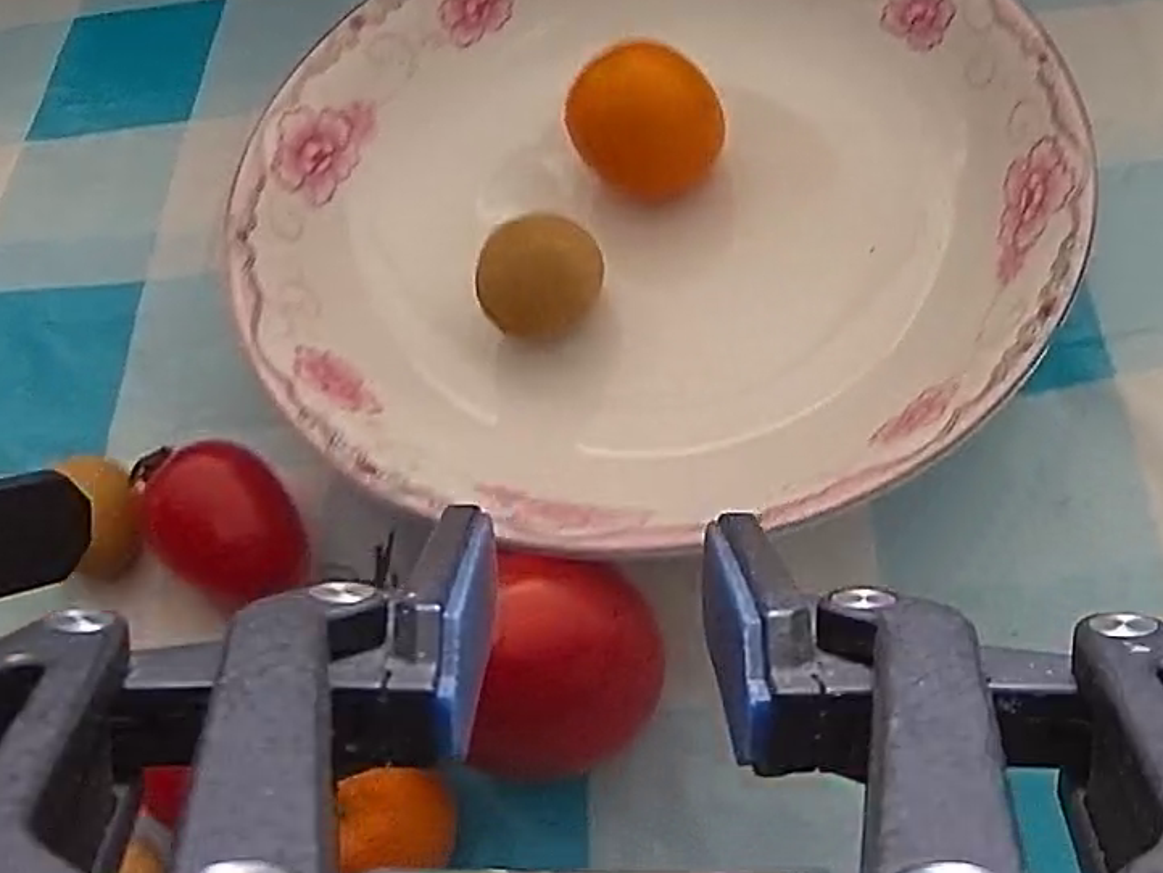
<question>From the camera's view, to reach the floral plate at (907,303), which way must the green fruit at (540,274) travel horizontally?</question>
<answer>right</answer>
<question>Is the green fruit at (540,274) narrow enough to fit between gripper fingers opened all the way to 40 mm? Write 1 for yes and 0 for no.</question>
<answer>1</answer>
